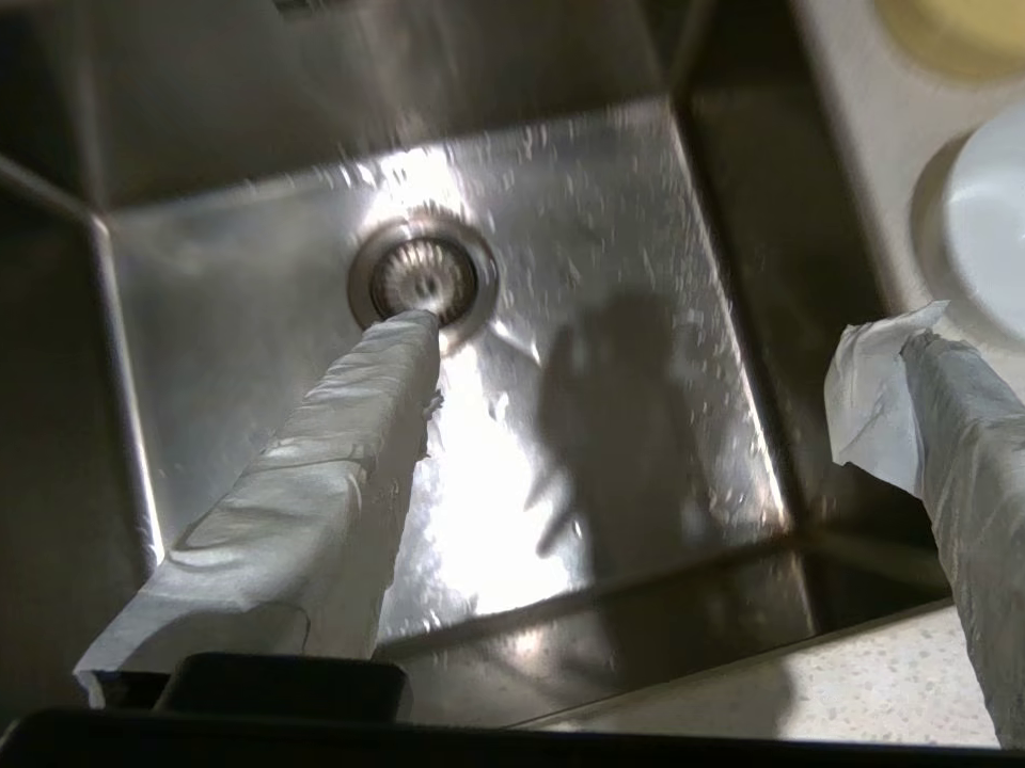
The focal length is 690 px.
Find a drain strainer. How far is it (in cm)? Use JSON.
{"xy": [423, 268], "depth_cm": 55.8}
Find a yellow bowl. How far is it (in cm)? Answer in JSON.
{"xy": [978, 38], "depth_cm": 33.3}
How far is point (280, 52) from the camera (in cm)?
43.1
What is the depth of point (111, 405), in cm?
51.1
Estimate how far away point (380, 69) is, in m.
0.470
